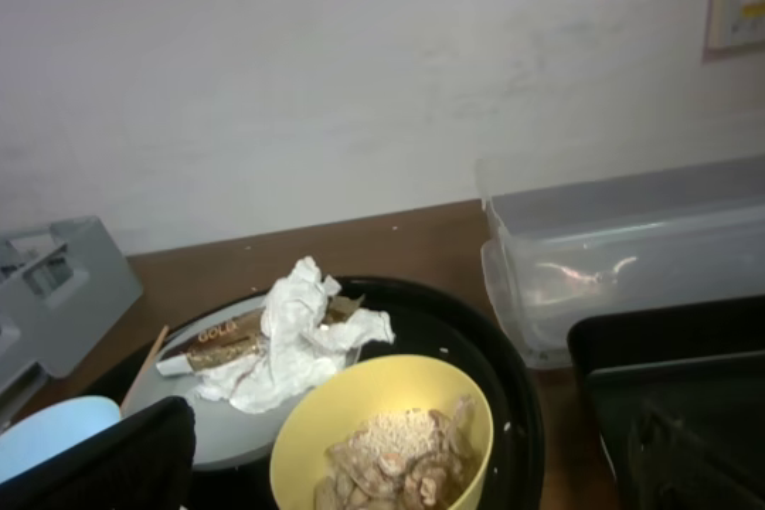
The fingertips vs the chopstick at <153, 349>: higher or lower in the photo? Lower.
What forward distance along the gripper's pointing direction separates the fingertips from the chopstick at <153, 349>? Approximately 256mm.
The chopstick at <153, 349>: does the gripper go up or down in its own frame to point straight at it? Down.
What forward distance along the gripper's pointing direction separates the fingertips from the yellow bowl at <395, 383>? Approximately 162mm.
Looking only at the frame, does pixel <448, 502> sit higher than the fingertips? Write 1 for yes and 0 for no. 0.
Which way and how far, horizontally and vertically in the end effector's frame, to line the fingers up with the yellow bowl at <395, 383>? Left: 10mm, then down: 127mm.
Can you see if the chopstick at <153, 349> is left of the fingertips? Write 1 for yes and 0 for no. 1
